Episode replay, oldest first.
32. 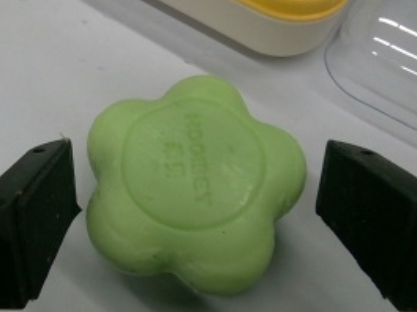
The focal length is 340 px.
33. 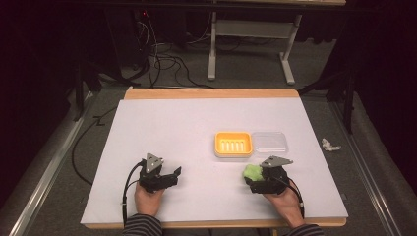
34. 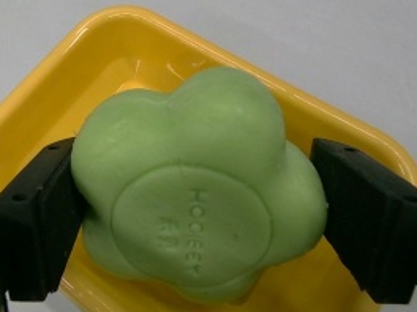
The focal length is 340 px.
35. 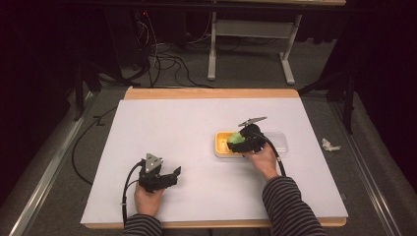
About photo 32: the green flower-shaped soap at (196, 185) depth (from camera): 89 mm
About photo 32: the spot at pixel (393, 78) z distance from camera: 155 mm
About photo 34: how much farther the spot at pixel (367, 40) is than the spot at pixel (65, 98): 40 mm
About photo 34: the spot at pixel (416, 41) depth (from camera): 168 mm
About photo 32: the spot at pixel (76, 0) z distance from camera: 161 mm
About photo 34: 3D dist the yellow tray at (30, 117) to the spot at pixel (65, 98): 16 mm
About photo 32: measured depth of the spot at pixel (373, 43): 162 mm
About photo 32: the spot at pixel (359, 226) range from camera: 85 mm
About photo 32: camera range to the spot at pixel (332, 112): 146 mm
